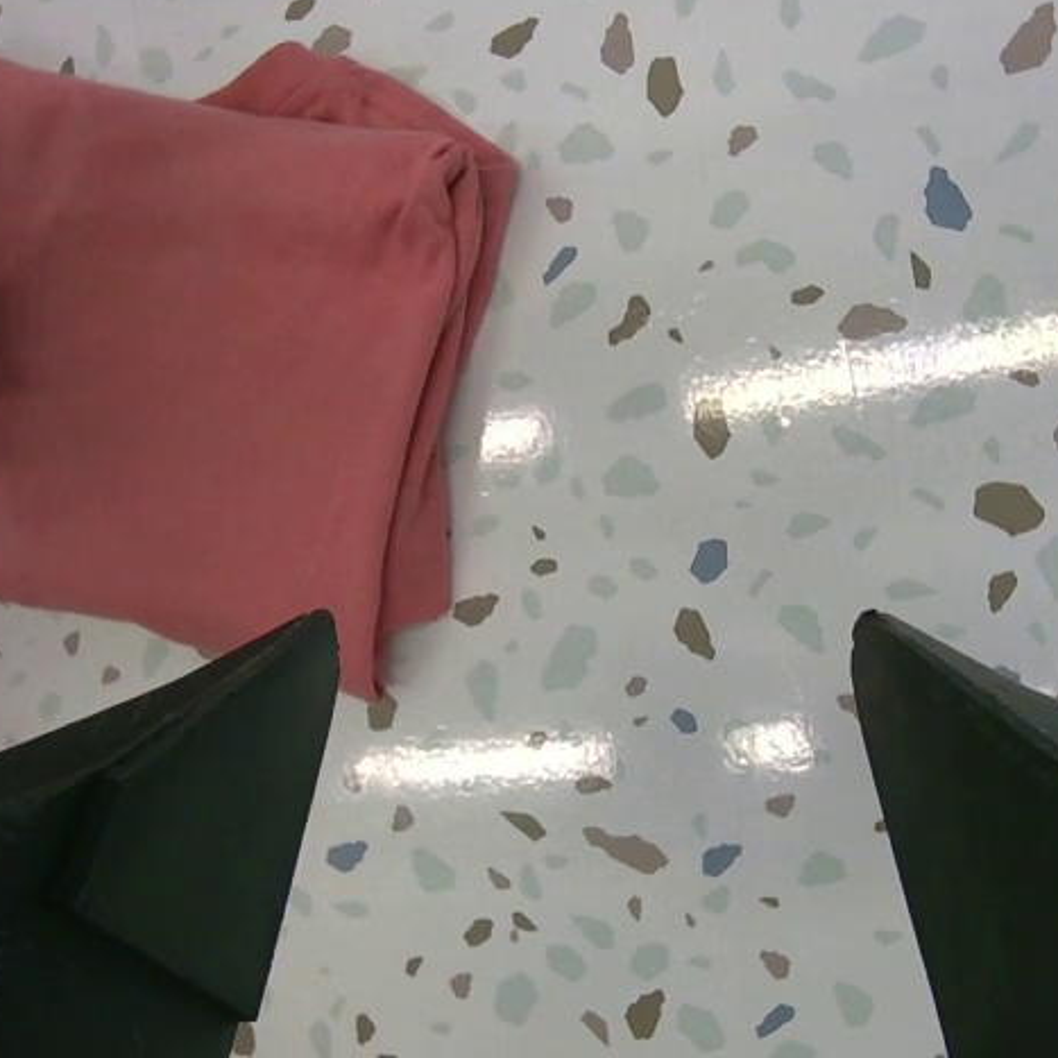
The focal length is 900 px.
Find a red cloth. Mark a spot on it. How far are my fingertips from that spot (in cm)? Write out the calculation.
Where the fingertips would meet: at (591, 635), depth ≈ 14.9 cm
Red cloth: at (177, 436), depth ≈ 34.0 cm
Ahead = object depth - fingertip depth = 34.0 - 14.9 = 19.1 cm
Right of the fingertips ≈ -16.1 cm
Down from the fingertips ≈ -5.3 cm
Distance = √(ahead² + right² + down²) = √(19.1² + (-16.1)² + (-5.3)²) = 25.5 cm
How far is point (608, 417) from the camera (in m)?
0.32
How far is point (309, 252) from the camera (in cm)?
31.7
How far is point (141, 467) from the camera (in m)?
0.34
